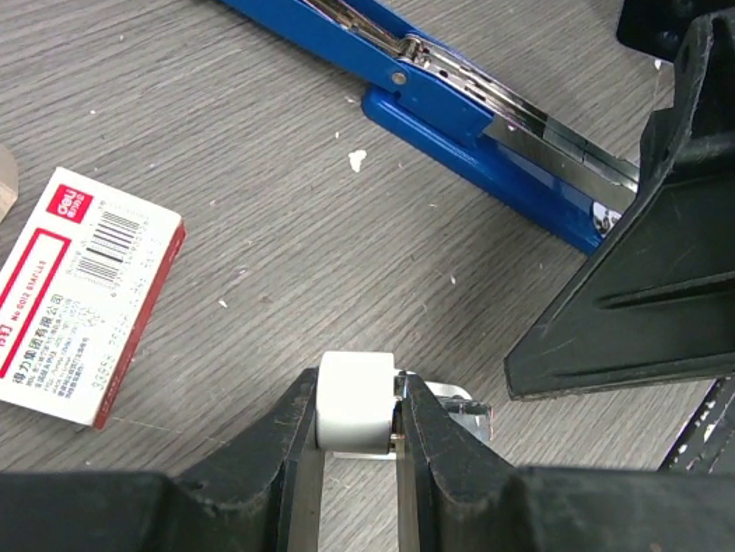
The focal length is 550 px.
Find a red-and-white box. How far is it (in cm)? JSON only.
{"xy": [48, 346], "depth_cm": 14.8}
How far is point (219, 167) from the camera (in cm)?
19.8
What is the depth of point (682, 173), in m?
0.159
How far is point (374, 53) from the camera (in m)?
0.208
